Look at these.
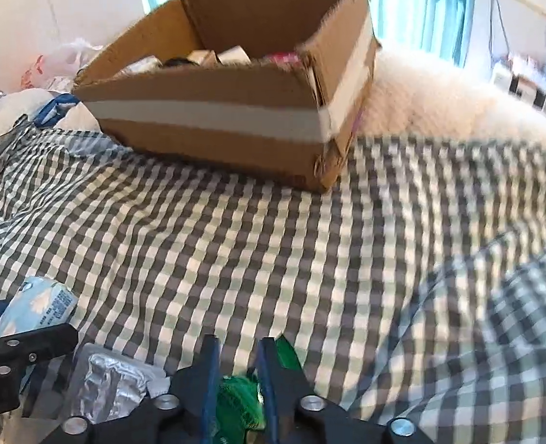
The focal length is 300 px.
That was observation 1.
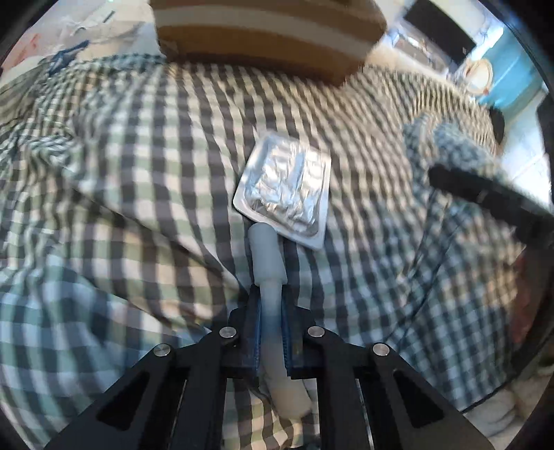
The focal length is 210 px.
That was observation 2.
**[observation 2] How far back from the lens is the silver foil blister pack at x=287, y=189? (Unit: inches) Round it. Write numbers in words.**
Six inches

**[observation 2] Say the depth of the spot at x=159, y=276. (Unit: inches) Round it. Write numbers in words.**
Four inches

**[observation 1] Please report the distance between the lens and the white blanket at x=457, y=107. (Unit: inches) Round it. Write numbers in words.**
Eleven inches

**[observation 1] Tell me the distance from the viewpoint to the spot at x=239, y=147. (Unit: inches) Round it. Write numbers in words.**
Nine inches

